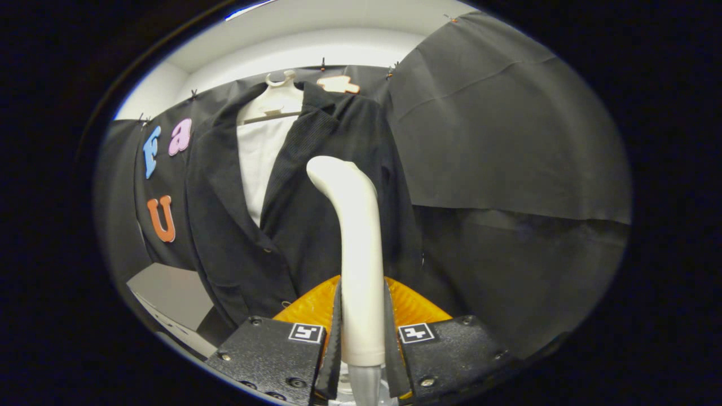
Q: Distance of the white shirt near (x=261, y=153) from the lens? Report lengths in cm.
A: 24.3
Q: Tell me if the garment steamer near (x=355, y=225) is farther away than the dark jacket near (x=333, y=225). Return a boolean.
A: false
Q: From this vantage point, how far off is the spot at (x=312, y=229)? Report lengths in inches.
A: 10.2
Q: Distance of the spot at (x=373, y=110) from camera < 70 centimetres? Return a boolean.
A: true
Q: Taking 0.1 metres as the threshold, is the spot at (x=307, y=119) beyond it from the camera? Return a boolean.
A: true
